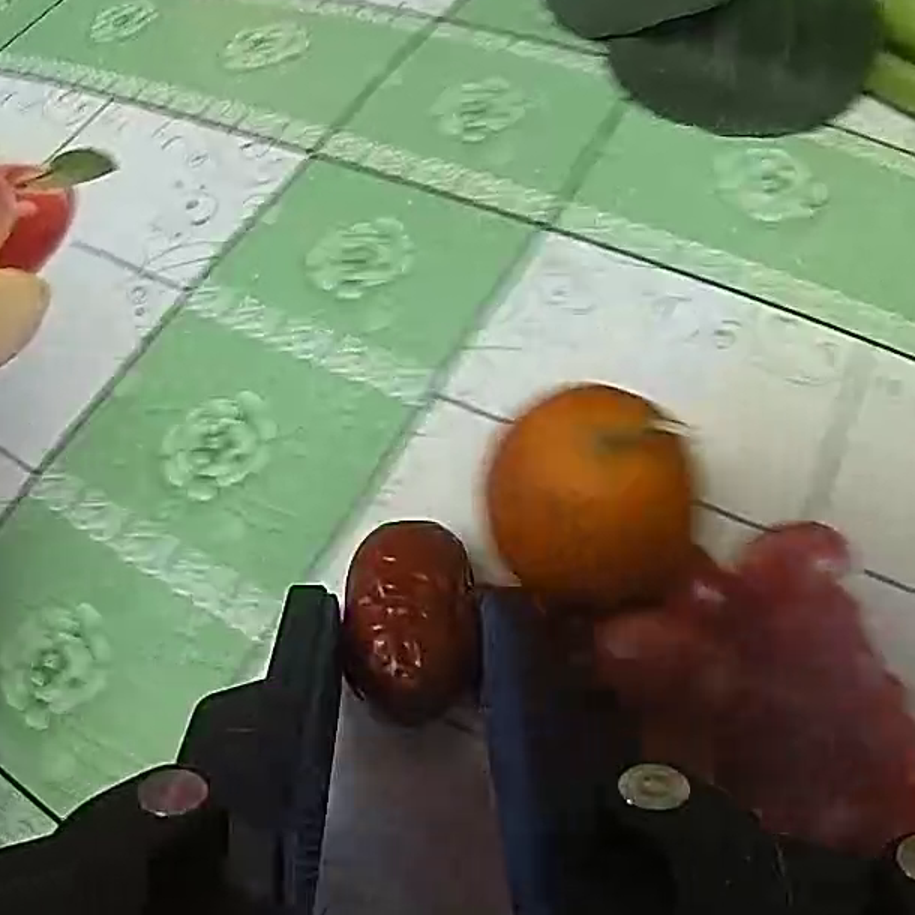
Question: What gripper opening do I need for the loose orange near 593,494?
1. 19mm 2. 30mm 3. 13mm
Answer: 2

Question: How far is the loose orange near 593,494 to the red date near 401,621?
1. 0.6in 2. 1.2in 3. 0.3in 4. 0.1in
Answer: 2

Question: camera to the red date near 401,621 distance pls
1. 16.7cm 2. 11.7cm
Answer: 2

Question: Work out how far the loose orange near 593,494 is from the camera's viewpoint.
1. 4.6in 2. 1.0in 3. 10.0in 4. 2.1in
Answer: 1

